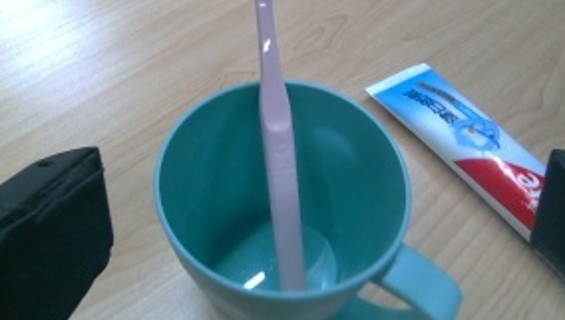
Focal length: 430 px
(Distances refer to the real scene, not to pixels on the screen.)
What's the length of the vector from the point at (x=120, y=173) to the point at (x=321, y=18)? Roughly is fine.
0.20 metres

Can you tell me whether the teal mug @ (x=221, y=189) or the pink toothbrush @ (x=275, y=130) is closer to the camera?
The pink toothbrush

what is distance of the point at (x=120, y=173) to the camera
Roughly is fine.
0.26 metres

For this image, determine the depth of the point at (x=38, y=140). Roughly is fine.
0.27 metres

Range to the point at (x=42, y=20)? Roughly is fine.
0.33 metres

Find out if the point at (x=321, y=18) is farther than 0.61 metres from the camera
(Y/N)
N

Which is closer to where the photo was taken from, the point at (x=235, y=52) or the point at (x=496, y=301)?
The point at (x=496, y=301)

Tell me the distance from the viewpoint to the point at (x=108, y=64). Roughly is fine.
0.31 metres

